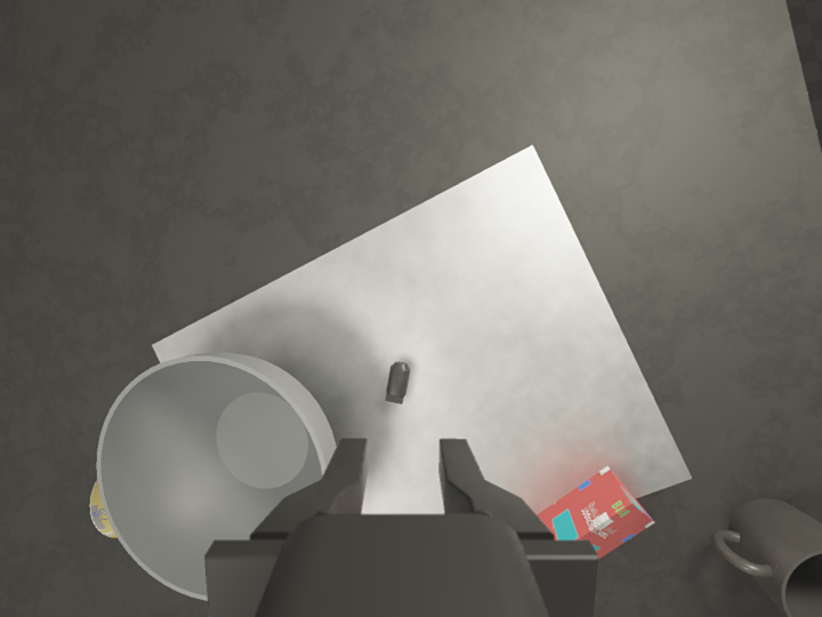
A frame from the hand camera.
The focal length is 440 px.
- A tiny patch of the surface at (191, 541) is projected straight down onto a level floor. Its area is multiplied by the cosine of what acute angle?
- 68 deg
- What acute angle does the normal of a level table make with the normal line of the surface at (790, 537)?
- 89 deg
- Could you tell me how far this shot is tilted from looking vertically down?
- 10 deg
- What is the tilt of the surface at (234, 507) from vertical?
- 47 deg
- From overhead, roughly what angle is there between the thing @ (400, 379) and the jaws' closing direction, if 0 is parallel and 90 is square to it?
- 80 deg
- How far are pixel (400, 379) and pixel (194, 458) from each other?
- 27.3 centimetres
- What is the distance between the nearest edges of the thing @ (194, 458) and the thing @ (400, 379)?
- 6.6 centimetres
